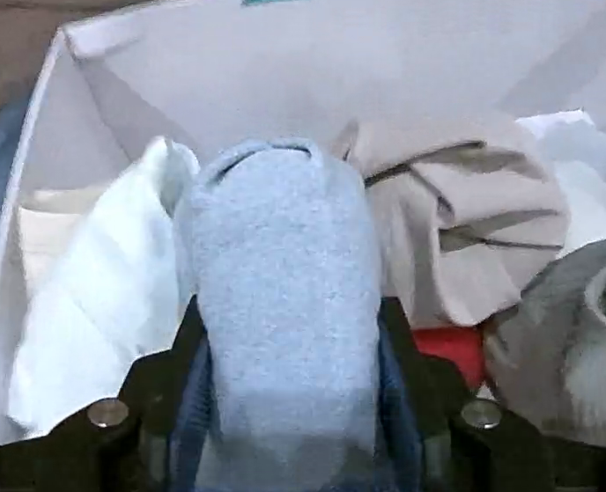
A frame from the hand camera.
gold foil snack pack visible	no
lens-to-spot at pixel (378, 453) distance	10 centimeters
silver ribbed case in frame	no
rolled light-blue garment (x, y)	(285, 306)
